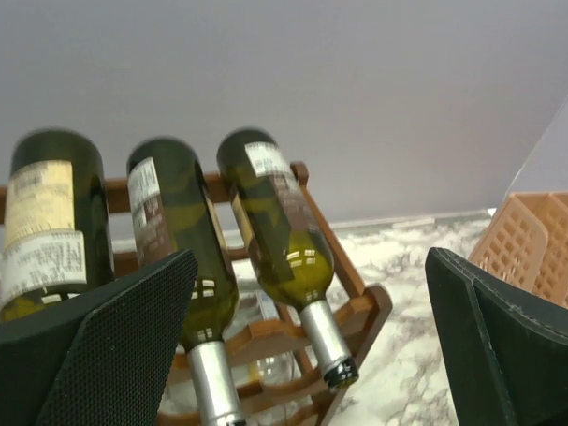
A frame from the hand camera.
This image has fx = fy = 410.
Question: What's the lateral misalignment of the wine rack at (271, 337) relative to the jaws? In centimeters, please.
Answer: Roughly 4.0 cm left.

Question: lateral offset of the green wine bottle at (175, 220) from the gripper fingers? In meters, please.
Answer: I'd say 0.124 m left.

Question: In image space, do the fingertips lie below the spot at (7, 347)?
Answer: No.

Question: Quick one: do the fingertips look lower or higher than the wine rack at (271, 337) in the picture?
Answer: The fingertips are higher in the picture.

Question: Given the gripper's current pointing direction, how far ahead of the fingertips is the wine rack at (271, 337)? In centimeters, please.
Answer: Around 4.9 cm to go.

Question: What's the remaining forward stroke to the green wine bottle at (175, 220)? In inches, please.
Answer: About 5.2 in.

